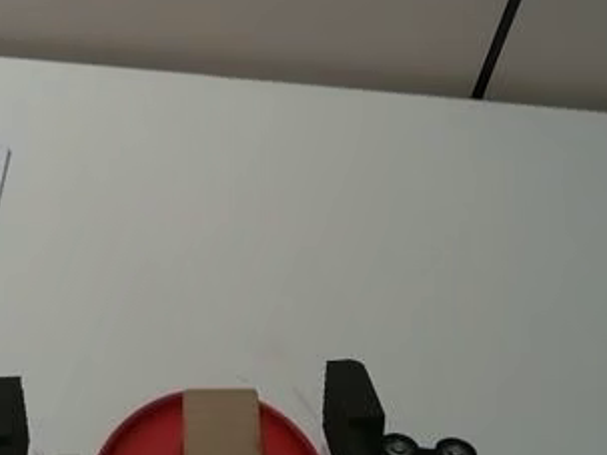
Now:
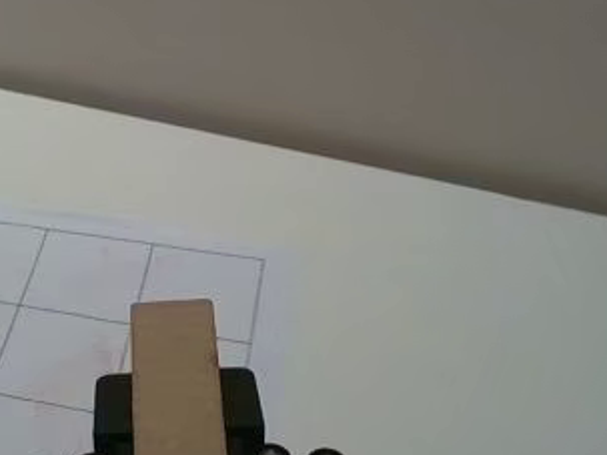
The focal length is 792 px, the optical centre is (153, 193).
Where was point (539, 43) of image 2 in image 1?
out of view
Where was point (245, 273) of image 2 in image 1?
out of view
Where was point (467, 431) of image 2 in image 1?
[154, 279]
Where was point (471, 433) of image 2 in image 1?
[158, 280]
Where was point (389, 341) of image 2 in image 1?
[89, 212]
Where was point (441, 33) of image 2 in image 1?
out of view
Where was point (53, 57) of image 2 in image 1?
out of view
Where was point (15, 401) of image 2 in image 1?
out of view
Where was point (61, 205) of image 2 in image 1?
out of view
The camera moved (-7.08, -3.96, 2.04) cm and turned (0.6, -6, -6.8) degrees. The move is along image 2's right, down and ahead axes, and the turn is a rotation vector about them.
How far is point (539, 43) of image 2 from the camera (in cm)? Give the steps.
In image 1: out of view, so can't triangulate
Depth by eye ≈ 25.3 cm
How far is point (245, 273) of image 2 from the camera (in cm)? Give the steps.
In image 1: out of view, so can't triangulate
Depth by eye ≈ 27.1 cm
